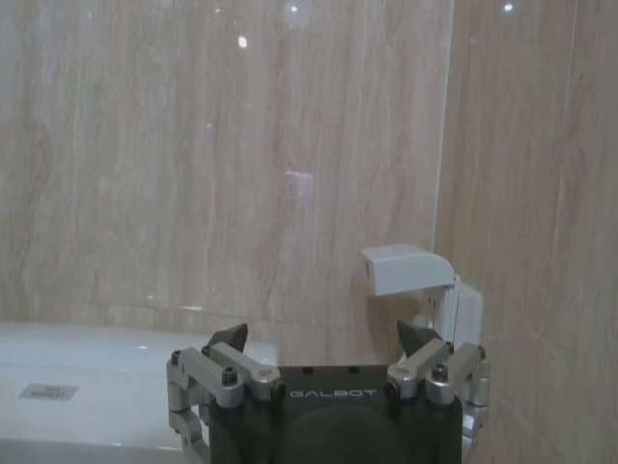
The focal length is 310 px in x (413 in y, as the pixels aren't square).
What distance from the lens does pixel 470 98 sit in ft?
1.584

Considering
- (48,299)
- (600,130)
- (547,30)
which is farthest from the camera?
(48,299)

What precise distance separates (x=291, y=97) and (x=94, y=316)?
41.9 cm

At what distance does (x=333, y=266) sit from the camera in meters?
0.530

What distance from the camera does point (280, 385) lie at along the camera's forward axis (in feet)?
0.411

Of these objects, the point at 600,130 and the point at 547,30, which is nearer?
the point at 600,130

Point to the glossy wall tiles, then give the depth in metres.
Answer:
(289, 145), 0.526 metres

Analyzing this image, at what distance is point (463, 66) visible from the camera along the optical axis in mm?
509

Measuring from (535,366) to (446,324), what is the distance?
0.110 m

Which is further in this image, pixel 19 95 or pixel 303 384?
pixel 19 95

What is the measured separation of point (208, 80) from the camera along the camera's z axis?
51.9 cm

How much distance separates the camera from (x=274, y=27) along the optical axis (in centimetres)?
53.1

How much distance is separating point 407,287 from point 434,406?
0.296m

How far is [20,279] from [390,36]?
67.7 centimetres

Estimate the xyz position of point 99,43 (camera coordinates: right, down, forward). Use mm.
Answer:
(-346, -237, 507)

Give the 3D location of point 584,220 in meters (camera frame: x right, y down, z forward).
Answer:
(0.251, -0.011, 0.284)

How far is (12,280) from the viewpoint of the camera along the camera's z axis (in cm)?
48.9

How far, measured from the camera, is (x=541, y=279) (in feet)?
1.074
